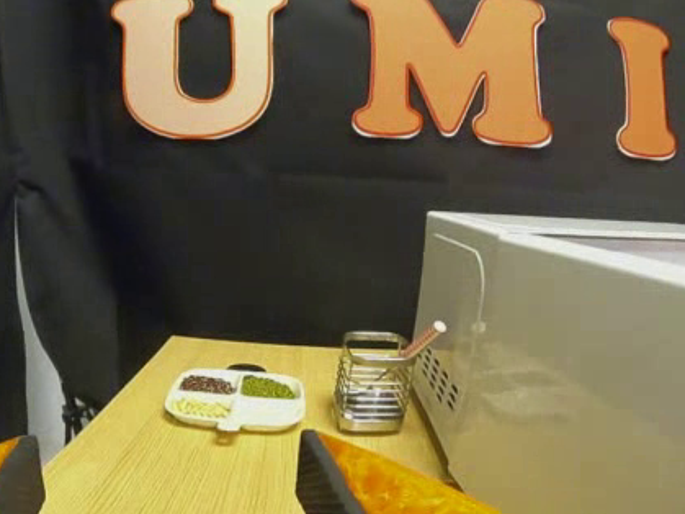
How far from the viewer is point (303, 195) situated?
910 millimetres

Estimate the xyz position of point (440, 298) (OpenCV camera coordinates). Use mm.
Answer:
(116, 54, 600)

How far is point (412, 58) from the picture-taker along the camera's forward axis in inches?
34.02

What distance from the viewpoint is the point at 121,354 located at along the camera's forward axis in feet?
3.430

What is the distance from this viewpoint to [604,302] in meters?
0.295

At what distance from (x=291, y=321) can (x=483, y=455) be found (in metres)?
0.605

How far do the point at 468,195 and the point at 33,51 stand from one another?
0.893 meters

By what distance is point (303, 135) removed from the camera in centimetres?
88.6

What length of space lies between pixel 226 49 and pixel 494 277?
2.216 feet

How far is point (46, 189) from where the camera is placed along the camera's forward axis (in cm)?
88.3

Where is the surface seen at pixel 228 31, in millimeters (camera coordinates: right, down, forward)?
(-180, -454, 839)

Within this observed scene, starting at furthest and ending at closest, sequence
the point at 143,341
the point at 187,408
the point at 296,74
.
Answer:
the point at 143,341 > the point at 296,74 > the point at 187,408

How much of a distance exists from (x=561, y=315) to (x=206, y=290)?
2.402ft

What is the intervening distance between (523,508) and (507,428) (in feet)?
0.258

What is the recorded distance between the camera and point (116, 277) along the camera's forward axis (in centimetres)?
99.1

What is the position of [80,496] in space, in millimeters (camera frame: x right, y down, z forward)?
(-194, 231, 350)

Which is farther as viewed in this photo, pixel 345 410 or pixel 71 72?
pixel 71 72

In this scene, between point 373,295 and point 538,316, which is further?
point 373,295

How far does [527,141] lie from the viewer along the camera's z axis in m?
0.910

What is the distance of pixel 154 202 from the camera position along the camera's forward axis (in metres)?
0.900

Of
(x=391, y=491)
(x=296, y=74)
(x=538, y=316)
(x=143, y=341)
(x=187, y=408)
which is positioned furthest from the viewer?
(x=143, y=341)

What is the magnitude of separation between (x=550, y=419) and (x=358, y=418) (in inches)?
11.22
